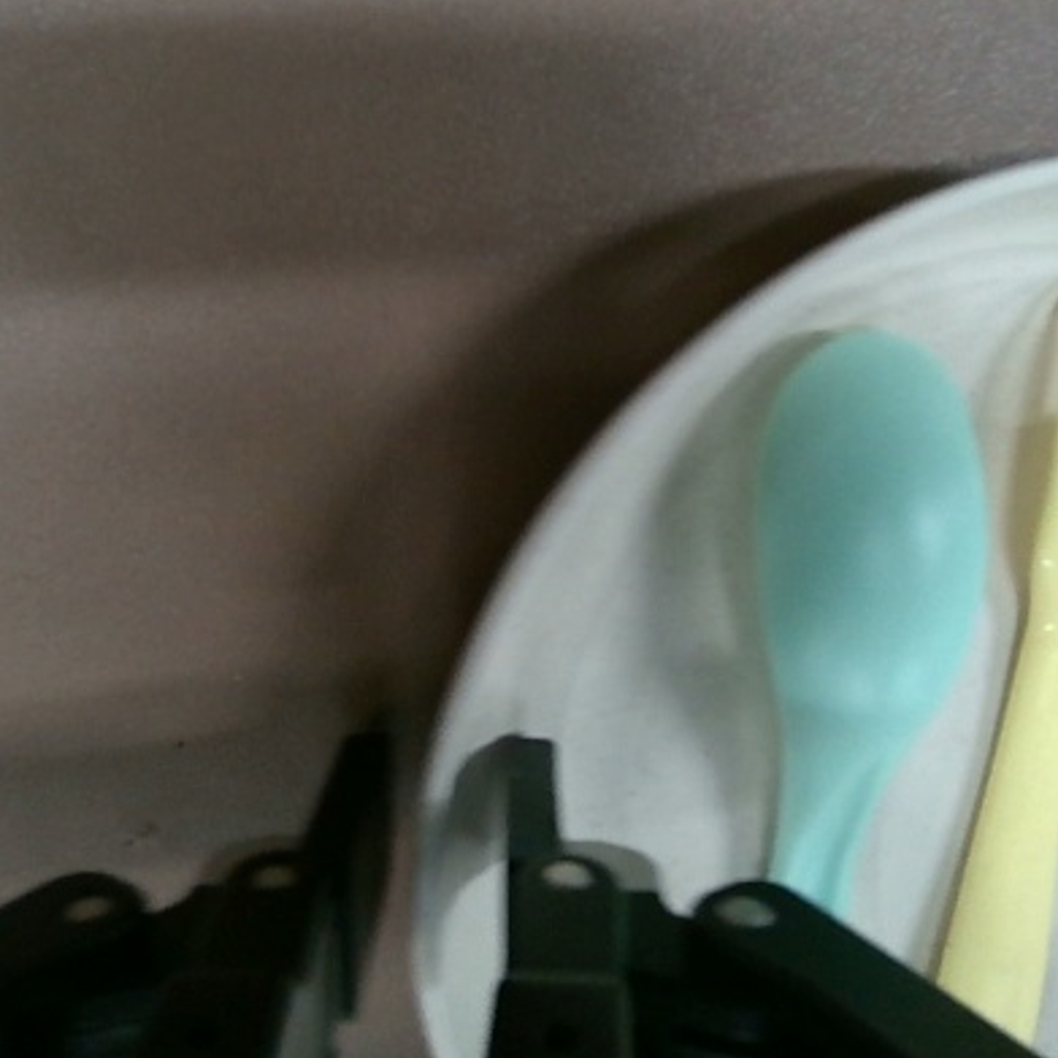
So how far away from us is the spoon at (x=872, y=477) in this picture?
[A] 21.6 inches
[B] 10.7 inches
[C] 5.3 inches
[C] 5.3 inches
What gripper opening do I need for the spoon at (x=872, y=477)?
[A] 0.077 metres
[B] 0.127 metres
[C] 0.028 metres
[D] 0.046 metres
[C] 0.028 metres
